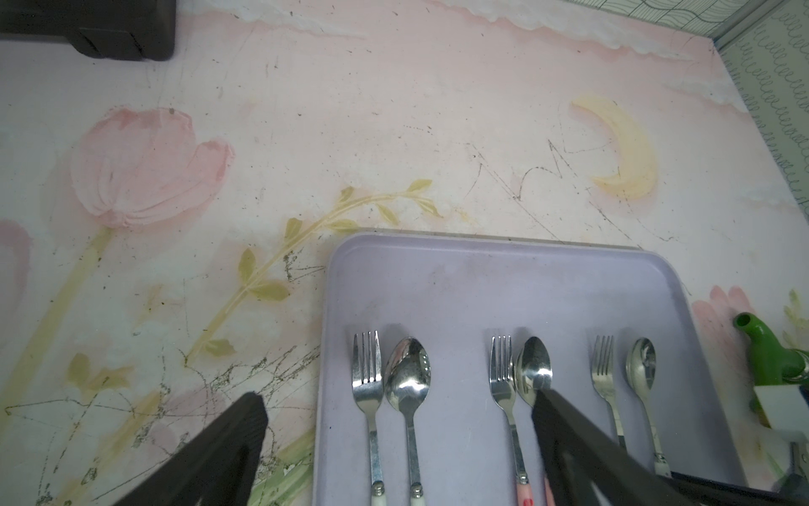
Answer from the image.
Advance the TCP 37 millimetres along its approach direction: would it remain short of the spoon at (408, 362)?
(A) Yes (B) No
(A) Yes
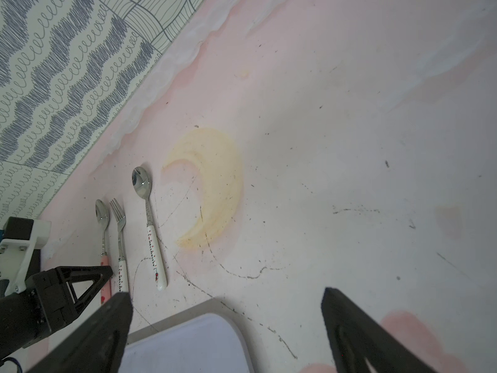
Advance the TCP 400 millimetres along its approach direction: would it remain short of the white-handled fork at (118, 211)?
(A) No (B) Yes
(A) No
